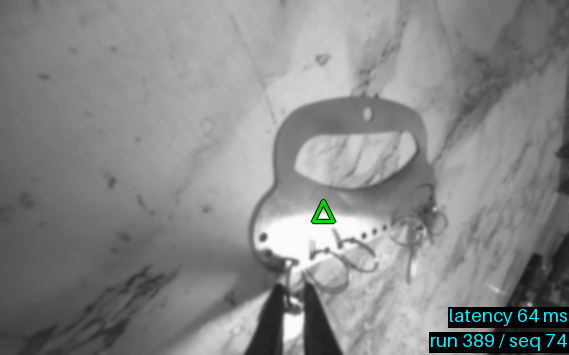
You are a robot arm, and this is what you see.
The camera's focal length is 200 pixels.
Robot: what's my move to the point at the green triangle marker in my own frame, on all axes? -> right: 0.7in, then up: 0.9in, then forward: 1.2in
